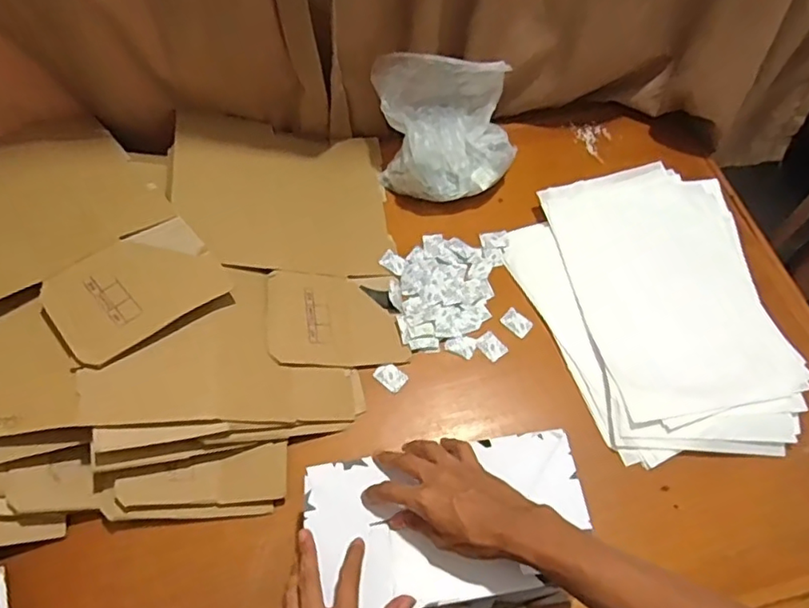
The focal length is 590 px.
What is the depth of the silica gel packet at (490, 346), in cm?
78.8
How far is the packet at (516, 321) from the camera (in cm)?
80.5
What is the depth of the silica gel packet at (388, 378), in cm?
76.3
